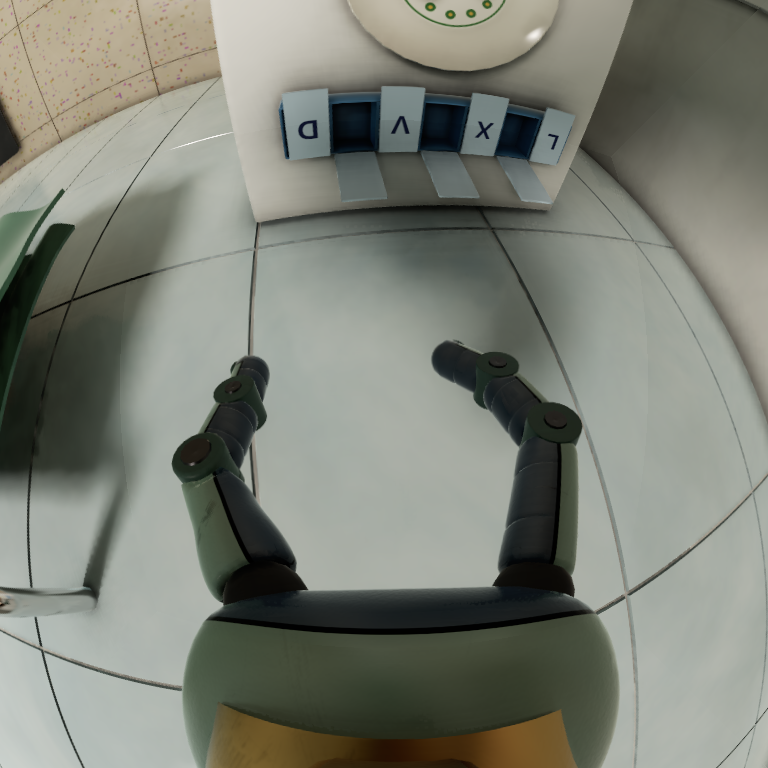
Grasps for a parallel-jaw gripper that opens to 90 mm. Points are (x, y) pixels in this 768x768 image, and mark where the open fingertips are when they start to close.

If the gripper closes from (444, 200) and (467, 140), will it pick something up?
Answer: Yes

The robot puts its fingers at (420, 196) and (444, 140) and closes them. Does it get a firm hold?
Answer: Yes

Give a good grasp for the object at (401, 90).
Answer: [[481, 163], [557, 176]]

